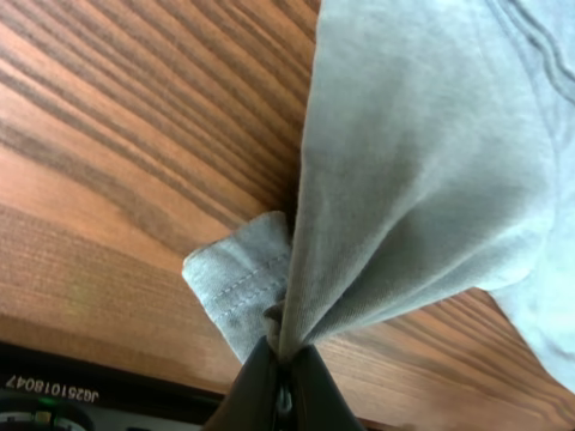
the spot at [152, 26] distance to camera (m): 0.135
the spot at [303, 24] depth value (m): 0.145
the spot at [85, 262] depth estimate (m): 0.184
